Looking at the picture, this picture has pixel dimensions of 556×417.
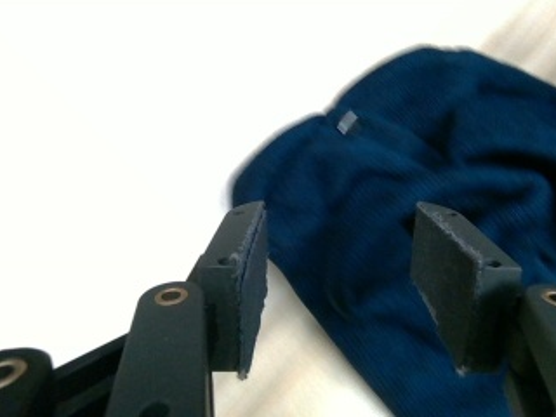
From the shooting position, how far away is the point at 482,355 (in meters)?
0.072

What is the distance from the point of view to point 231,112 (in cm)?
21.1

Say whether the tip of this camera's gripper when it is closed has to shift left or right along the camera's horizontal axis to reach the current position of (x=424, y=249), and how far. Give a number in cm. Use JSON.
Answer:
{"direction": "right", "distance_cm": 1.9}

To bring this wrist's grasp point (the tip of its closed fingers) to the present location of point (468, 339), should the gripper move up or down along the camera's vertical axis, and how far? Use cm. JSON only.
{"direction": "down", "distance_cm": 1.8}

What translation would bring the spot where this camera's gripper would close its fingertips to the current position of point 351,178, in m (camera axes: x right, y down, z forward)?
(0.015, -0.021, 0.058)

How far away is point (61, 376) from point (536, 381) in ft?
0.260

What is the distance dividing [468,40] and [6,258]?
28.6 centimetres

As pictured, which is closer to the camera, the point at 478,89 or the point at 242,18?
the point at 478,89

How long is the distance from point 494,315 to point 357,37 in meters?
0.211

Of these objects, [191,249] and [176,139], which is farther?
[176,139]

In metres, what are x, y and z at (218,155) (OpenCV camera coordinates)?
(-0.031, -0.028, 0.200)

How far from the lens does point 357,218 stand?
0.544 ft

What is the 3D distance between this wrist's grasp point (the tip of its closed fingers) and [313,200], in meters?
0.063

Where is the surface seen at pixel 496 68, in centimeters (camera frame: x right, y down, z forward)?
(12.0, -7.7, 19.8)

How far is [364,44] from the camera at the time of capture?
233 mm

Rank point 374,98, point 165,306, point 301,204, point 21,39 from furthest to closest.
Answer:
point 21,39 > point 374,98 > point 301,204 > point 165,306

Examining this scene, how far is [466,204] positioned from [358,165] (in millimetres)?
52

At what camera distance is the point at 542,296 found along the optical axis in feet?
0.208

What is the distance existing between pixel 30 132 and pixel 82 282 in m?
0.088

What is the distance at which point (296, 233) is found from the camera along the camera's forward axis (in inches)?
6.74

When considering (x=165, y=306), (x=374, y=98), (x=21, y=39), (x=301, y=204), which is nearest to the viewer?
(x=165, y=306)

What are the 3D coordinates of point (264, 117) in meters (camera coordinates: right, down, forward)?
(-0.007, -0.051, 0.210)

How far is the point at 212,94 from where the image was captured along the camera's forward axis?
0.707ft

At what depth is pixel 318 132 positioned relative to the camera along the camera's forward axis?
0.626ft

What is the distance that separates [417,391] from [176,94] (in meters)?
0.190

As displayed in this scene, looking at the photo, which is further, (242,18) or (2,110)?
(242,18)

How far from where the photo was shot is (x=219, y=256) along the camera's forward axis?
0.077 meters
